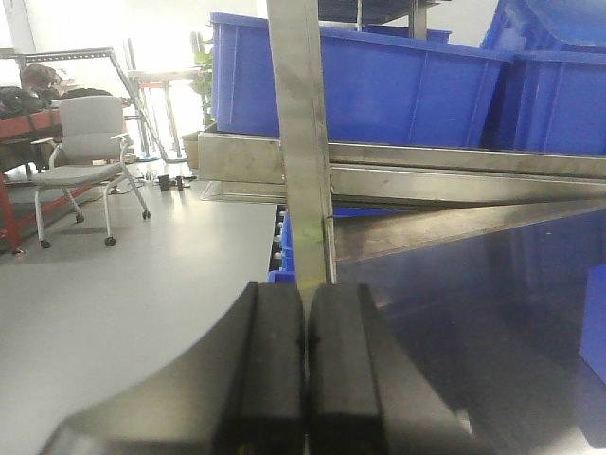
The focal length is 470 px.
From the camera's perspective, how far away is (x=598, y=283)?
31.4 cm

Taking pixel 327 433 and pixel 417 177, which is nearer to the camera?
pixel 327 433

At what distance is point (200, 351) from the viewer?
85mm

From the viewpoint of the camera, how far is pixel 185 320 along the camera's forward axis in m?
1.73

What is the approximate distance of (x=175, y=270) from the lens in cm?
215.9

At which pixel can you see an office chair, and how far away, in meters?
[85,152], 2.666 meters

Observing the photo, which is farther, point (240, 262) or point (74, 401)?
point (240, 262)

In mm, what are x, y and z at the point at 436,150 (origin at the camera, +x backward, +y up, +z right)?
(-694, 86, 216)

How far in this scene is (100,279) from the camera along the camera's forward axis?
2147 mm

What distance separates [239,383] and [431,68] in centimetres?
73.1

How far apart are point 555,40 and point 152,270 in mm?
1896

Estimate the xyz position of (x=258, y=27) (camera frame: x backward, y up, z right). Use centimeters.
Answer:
(-64.4, 24.9, -4.6)

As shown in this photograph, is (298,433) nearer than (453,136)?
Yes

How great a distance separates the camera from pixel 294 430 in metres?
0.07

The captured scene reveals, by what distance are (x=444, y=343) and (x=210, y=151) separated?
0.42 metres

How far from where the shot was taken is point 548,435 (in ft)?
0.87

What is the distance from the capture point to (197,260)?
7.365 ft

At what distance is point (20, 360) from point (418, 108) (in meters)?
1.56
